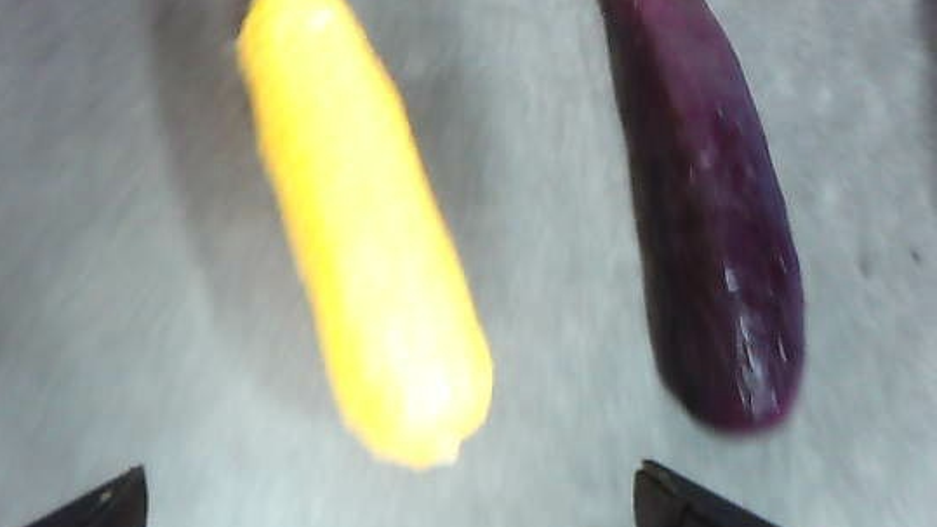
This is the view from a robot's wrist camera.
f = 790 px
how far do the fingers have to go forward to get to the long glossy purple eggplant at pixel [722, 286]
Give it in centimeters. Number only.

11.7

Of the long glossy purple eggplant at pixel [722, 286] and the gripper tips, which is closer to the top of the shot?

the long glossy purple eggplant at pixel [722, 286]

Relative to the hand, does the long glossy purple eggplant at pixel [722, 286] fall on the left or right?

right

